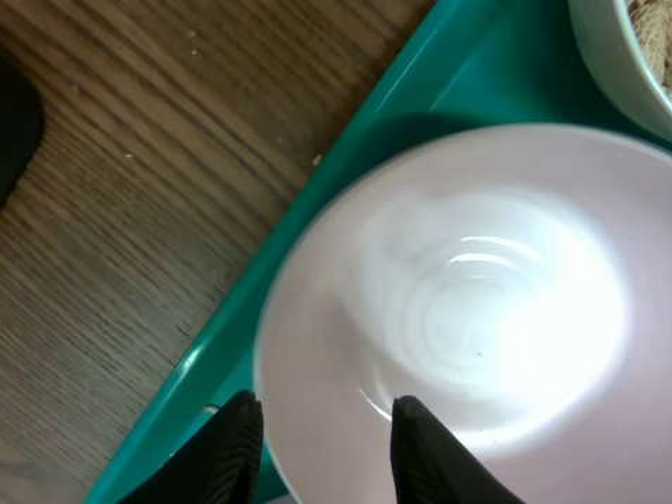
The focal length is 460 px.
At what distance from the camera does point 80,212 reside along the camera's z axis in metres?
0.155

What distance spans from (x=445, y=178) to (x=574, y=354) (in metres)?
0.076

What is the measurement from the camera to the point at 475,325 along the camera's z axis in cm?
14.8

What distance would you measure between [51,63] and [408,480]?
16.0cm

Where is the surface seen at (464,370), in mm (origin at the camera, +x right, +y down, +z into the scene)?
(43, 39, 152)

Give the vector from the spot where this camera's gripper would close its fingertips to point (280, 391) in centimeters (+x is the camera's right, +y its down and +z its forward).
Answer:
(-1.3, 0.6, 3.5)

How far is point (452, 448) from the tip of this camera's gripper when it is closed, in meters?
0.033

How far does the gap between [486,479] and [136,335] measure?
0.139m

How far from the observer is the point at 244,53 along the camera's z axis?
141mm

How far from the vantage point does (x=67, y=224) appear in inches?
6.16

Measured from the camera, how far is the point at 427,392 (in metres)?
0.154

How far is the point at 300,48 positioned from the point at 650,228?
0.113 m

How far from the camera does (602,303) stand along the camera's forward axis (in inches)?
5.64

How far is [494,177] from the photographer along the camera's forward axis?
0.124 m

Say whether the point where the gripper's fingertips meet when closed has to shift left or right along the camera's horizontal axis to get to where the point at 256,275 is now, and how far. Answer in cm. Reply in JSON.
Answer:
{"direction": "left", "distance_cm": 2.2}

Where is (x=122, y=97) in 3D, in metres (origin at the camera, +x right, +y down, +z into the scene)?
(-0.069, -0.050, 0.146)

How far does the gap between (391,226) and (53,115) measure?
0.384ft

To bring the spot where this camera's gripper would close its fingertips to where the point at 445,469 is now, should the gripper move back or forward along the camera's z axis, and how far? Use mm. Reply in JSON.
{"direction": "back", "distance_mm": 32}

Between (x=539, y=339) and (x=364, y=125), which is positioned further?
(x=539, y=339)

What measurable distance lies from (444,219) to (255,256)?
0.058 m

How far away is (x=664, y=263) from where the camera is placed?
0.420 ft

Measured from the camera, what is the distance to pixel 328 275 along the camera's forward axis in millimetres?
133

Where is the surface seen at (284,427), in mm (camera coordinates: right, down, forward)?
(-15, 51, 131)

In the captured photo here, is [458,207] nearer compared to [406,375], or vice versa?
[458,207]
